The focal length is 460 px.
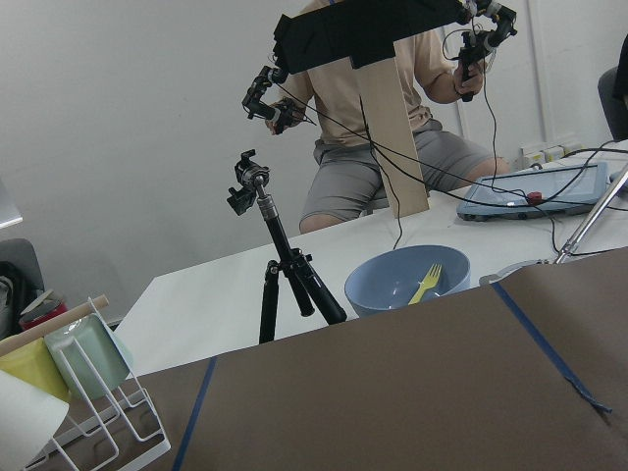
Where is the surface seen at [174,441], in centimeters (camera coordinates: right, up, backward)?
(-15.7, -22.8, -51.1)

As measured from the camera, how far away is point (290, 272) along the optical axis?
0.668 m

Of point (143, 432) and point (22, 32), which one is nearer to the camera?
point (143, 432)

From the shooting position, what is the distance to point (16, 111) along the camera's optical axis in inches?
91.10

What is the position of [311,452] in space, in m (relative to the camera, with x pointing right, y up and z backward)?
(-0.003, -0.206, -0.438)

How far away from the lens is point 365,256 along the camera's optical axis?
103.8cm

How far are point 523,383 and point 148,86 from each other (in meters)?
2.317

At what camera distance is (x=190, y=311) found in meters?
1.056

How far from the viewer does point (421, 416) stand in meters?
0.437

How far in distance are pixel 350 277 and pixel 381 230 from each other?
1.391 feet

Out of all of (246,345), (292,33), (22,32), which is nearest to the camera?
(246,345)

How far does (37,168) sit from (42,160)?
0.054 m

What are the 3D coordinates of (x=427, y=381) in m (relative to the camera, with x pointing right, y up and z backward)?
(0.118, -0.149, -0.476)

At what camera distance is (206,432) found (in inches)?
20.01

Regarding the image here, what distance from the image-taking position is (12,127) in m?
2.341

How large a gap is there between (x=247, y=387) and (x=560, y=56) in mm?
2486

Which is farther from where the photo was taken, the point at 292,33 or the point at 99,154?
the point at 99,154

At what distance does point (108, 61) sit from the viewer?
2.249 m

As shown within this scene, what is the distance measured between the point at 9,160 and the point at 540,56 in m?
2.814

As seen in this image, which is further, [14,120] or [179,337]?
[14,120]

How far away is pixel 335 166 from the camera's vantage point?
60.11 inches

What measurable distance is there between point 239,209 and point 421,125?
1060 millimetres

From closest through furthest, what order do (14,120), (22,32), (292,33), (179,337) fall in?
(179,337) < (292,33) < (22,32) < (14,120)
